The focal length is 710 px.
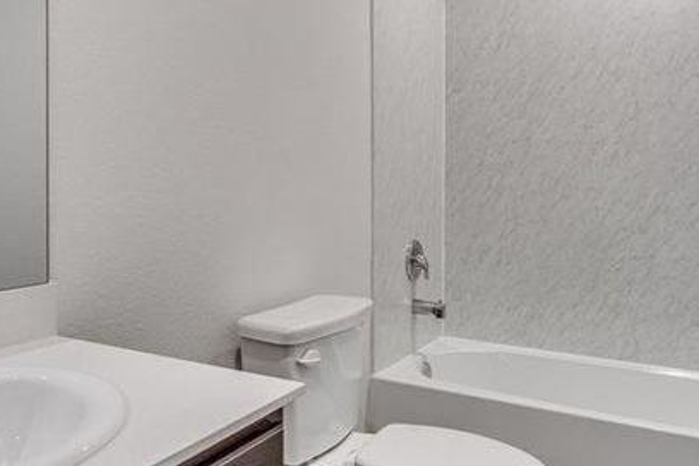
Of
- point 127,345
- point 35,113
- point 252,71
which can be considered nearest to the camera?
point 35,113

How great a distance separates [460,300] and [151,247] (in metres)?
2.02

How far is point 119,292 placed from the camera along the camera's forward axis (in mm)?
1508

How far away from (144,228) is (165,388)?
1.87 ft

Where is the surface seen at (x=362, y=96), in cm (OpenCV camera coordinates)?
(4, -50, 255)

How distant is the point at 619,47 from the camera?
2.98m

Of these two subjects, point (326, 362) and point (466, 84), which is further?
point (466, 84)

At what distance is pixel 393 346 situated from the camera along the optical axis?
2.88 meters

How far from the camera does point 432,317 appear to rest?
3.22 metres

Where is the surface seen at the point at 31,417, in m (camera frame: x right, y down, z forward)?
(-0.49, 0.28, 1.06)

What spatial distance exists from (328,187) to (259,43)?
1.88 ft

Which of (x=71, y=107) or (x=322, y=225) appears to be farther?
(x=322, y=225)

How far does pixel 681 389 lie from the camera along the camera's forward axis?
289 centimetres

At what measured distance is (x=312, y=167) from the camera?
7.40 feet

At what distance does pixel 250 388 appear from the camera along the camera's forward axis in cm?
112

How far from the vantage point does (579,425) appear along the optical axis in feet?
8.01

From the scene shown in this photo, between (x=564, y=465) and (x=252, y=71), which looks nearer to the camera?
(x=252, y=71)

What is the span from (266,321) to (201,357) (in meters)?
0.20

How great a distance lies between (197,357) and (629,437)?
1439 mm

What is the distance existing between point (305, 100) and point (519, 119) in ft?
4.29

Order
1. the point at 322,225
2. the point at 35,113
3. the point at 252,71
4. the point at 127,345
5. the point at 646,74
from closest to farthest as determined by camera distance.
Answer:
the point at 35,113
the point at 127,345
the point at 252,71
the point at 322,225
the point at 646,74

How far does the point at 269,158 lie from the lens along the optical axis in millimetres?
2037

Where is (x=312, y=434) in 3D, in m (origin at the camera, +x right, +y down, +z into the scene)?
(-0.11, 0.54, 1.97)
